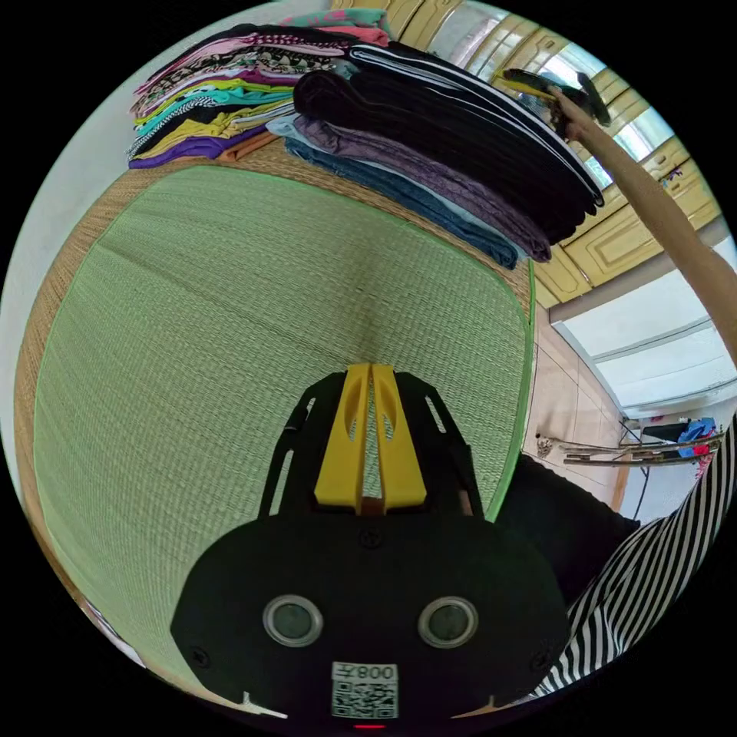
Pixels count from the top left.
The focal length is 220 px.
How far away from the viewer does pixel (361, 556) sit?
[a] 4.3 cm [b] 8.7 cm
[a]
